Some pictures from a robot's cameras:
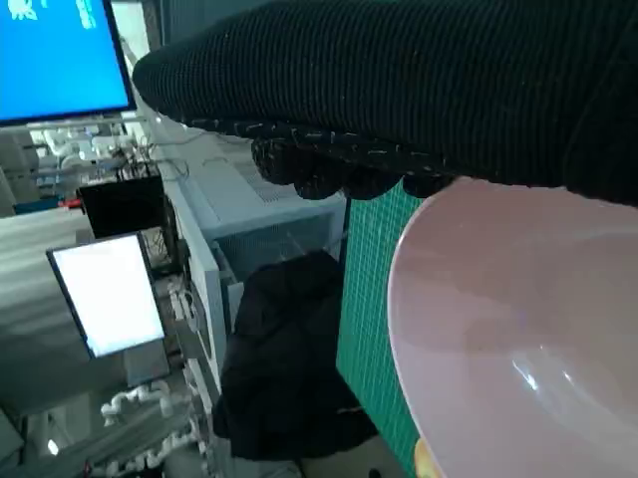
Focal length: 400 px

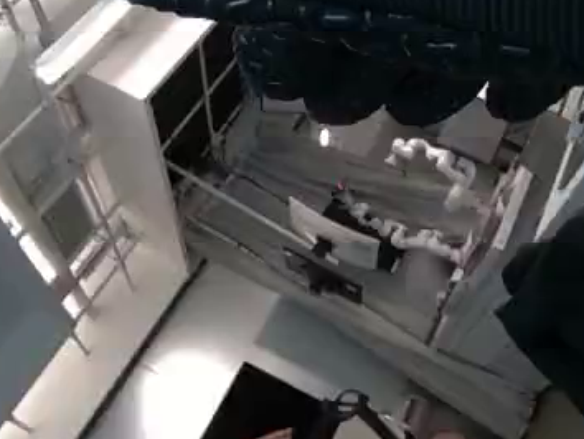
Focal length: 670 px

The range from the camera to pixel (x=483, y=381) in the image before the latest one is 27.3 centimeters.
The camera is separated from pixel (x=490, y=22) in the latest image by 6.3 centimeters.
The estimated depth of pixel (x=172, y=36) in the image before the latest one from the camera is 72.1 centimeters.
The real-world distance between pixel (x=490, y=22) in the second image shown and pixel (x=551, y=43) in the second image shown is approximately 0.6 centimeters.
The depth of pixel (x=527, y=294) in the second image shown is 95.3 centimeters.
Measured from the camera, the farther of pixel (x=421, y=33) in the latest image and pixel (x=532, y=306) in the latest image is pixel (x=532, y=306) in the latest image.
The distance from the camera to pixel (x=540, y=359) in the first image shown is 27.1 centimeters.
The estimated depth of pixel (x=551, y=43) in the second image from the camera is 6.2 centimeters.
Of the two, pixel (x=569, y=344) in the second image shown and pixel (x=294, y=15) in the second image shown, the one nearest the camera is pixel (x=294, y=15) in the second image shown.
